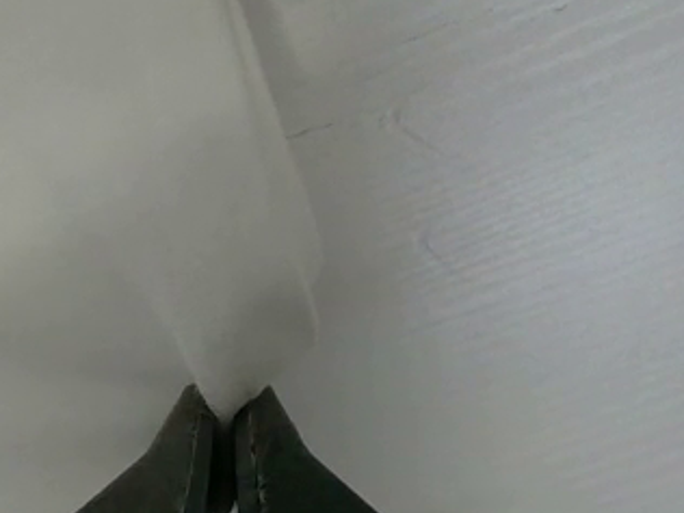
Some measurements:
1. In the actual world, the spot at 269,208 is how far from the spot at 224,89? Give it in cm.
2.5cm
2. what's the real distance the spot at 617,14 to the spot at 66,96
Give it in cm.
10.3cm
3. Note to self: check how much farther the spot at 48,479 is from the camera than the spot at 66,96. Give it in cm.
3.1cm
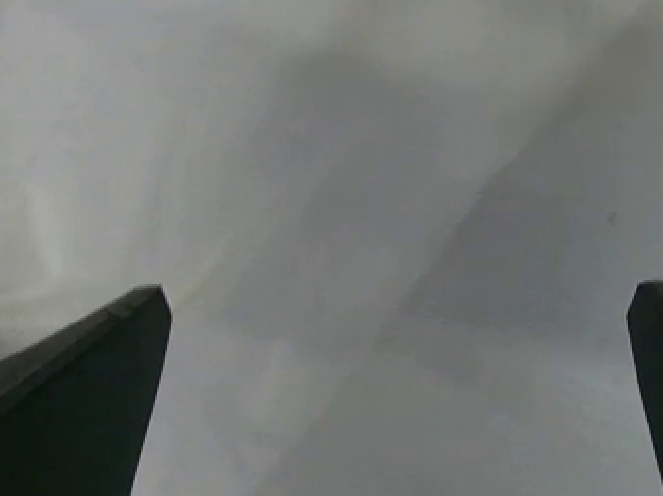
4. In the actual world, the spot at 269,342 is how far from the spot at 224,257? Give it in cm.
3.3cm
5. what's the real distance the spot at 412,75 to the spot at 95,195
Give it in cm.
13.1cm
